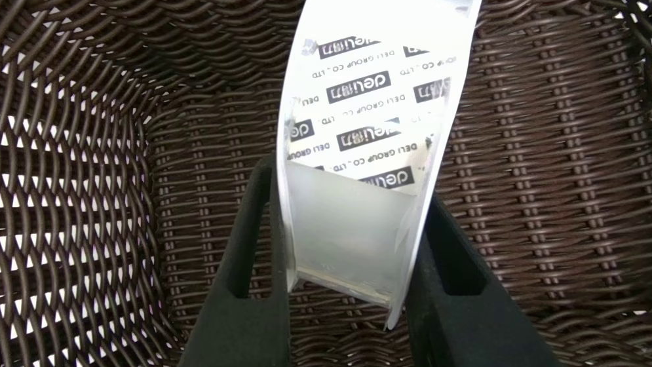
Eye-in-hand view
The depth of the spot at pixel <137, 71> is 7.8 inches.
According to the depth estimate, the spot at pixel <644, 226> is 7.0 inches from the camera.
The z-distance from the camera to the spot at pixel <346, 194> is 3.6 inches.
